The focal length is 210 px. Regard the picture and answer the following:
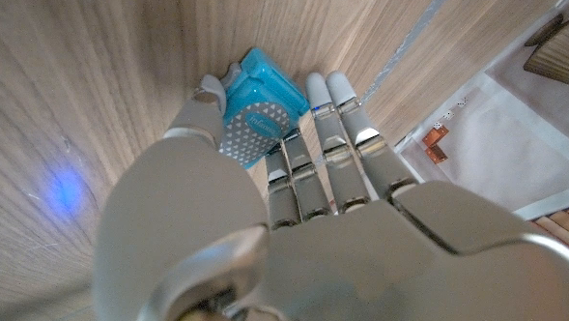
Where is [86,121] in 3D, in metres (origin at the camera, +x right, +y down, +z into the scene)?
(-0.105, -0.019, 0.110)

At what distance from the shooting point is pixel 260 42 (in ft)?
0.40

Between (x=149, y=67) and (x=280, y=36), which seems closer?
(x=149, y=67)

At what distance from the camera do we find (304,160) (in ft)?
0.42

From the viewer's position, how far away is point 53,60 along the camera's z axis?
3.40 inches

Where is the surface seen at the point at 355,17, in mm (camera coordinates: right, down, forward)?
(45, -84, 141)

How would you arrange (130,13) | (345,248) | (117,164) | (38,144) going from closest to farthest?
1. (345,248)
2. (130,13)
3. (38,144)
4. (117,164)

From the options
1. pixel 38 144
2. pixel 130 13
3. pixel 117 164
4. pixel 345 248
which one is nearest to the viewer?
pixel 345 248

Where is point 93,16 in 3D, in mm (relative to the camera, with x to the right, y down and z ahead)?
(-76, -52, 83)

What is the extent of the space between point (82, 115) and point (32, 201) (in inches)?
2.99

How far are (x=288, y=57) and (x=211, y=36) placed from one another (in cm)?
5.0

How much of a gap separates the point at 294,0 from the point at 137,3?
2.87 inches

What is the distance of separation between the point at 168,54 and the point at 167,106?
3.1 centimetres

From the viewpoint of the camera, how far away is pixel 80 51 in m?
0.09

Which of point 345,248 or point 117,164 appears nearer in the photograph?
point 345,248

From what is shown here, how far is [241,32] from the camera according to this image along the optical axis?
0.374ft

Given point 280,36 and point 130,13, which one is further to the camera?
point 280,36

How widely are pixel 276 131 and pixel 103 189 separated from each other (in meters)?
0.13

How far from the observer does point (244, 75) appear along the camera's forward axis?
0.362ft

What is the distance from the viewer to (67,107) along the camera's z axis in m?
0.10

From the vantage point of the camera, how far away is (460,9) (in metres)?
0.18

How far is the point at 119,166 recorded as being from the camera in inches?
5.58

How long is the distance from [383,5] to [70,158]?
211 mm
